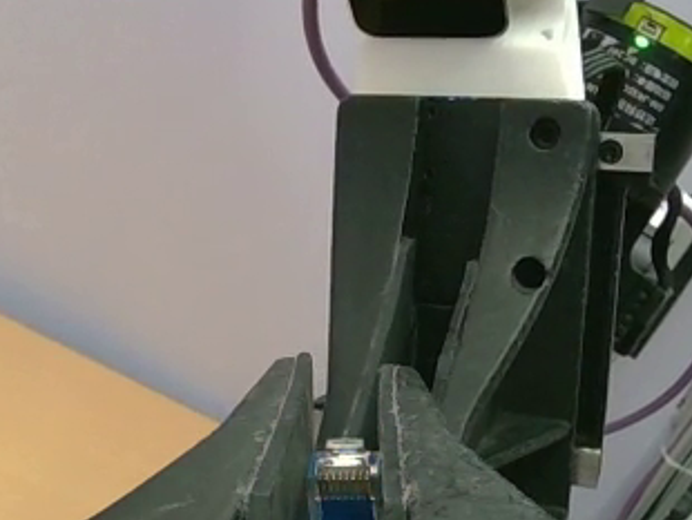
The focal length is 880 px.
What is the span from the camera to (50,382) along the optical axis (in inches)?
31.23

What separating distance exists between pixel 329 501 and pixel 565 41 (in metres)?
0.138

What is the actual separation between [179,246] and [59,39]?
212 millimetres

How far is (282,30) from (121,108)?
0.538ft

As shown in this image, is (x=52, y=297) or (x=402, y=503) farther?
(x=52, y=297)

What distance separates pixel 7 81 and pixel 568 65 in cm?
70.1

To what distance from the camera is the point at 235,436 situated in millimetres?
107

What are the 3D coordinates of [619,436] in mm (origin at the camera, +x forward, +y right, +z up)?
(846, 270, -174)

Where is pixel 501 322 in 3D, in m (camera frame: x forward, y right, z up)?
(0.181, 0.032, -0.013)

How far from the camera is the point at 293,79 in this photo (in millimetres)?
771

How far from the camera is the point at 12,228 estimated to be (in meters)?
0.844

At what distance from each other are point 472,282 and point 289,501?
0.358ft

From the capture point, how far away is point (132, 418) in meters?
0.803

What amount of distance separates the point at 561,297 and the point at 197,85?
24.98 inches

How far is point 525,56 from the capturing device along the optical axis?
219mm

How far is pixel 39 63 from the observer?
0.799 m

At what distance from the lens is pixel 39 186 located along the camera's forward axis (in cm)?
83.0

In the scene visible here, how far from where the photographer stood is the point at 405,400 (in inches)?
4.67

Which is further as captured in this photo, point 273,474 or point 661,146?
point 661,146

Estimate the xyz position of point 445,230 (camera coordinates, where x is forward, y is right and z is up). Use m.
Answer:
(0.211, 0.024, 0.007)

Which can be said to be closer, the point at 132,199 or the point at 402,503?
the point at 402,503

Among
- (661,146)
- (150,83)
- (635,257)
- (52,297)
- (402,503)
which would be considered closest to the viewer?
(402,503)

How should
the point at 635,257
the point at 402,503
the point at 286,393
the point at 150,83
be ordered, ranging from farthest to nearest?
1. the point at 150,83
2. the point at 635,257
3. the point at 286,393
4. the point at 402,503
